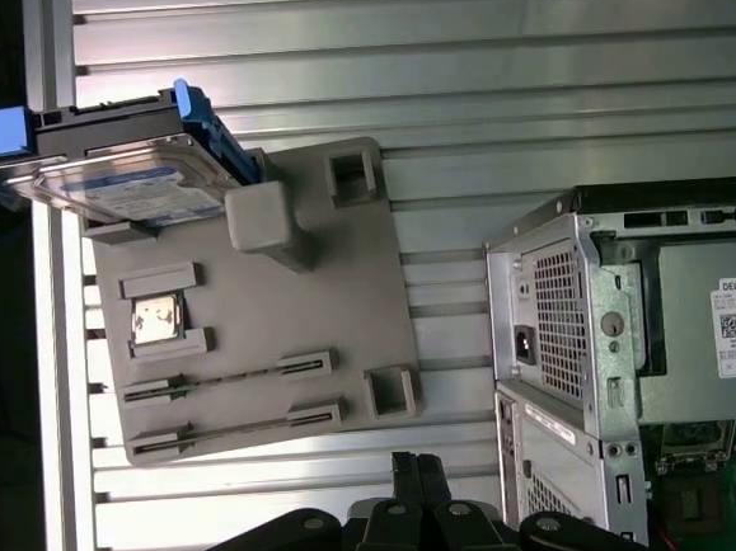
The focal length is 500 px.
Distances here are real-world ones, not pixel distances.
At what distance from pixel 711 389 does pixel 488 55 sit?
28.2 cm

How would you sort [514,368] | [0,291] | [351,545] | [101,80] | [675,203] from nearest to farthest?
[351,545]
[675,203]
[514,368]
[101,80]
[0,291]

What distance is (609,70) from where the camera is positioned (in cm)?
37.9

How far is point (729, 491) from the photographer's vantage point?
0.340 meters

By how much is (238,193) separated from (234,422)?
0.196 m

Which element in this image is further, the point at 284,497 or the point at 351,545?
the point at 284,497

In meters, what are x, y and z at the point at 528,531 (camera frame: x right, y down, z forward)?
(0.034, 0.054, 0.104)

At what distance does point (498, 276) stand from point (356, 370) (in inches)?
4.84

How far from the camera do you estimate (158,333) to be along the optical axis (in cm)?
35.2

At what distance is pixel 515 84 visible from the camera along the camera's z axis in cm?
37.9

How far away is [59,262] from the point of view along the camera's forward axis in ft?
1.239

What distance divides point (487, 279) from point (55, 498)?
353 mm

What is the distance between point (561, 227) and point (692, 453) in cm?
22.2

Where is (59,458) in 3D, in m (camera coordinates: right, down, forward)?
(-0.226, 0.134, 0.367)

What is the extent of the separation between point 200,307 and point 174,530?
0.537 feet

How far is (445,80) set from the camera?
1.246 ft

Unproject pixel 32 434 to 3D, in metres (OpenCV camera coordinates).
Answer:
(-0.781, 0.372, 1.169)

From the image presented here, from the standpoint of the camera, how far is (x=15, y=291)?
1.183 m

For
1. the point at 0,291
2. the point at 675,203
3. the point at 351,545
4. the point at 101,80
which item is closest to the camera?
the point at 351,545

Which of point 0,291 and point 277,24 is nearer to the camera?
point 277,24

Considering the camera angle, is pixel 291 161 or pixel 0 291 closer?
pixel 291 161

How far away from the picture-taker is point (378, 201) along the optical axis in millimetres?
369

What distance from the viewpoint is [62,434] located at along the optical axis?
370mm
